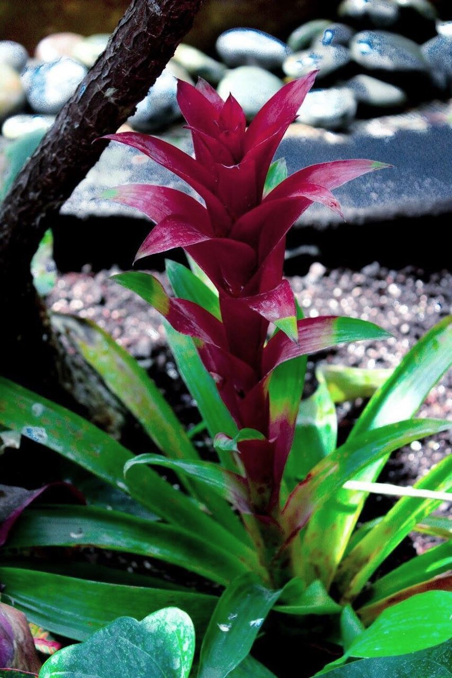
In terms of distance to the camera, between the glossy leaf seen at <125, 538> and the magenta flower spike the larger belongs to the glossy leaf.
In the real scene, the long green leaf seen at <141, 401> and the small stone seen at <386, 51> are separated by 27.0 in, point to point.
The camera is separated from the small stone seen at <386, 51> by 52.1 in.
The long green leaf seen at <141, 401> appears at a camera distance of 34.1 in.
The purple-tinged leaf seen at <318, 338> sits 26.7 in from the camera.
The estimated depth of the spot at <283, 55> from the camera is 54.4 in.
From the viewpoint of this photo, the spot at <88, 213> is 45.8 in away.
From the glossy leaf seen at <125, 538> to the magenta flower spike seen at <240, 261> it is 10.0 in.
